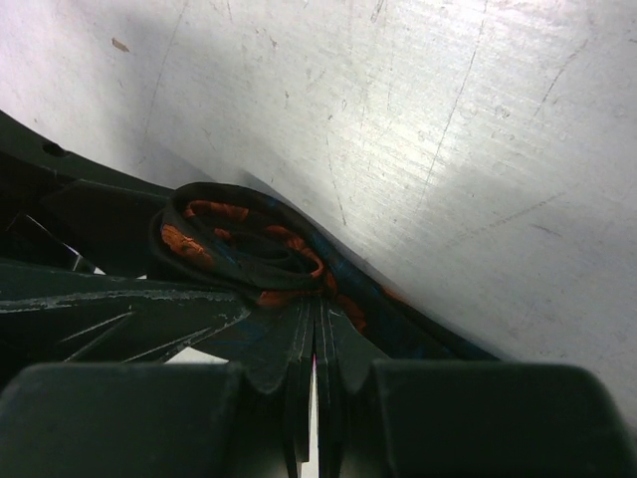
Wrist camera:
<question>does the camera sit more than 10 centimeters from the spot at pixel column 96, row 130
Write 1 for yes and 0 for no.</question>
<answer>1</answer>
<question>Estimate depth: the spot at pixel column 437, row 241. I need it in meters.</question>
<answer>0.123 meters</answer>
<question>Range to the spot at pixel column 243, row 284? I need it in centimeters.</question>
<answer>13.3 centimeters</answer>
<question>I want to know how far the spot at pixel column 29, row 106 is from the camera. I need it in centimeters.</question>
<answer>25.1 centimeters</answer>
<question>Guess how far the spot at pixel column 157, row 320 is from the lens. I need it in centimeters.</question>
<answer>12.6 centimeters</answer>
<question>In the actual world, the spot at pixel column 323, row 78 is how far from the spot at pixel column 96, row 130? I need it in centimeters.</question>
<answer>15.5 centimeters</answer>
